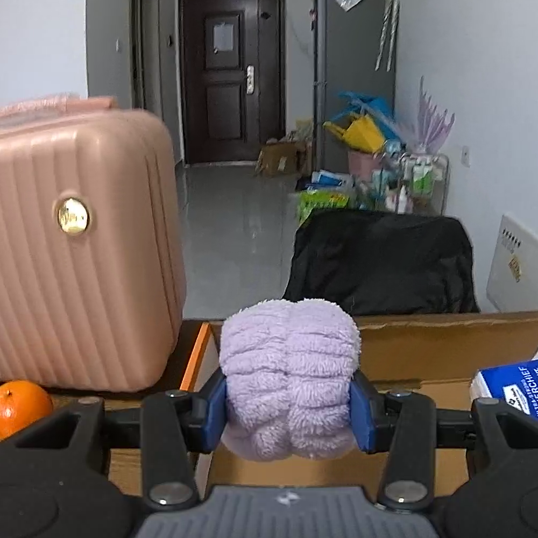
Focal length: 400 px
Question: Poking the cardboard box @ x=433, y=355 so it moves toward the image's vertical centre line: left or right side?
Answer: right

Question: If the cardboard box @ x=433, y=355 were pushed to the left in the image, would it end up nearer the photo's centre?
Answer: yes

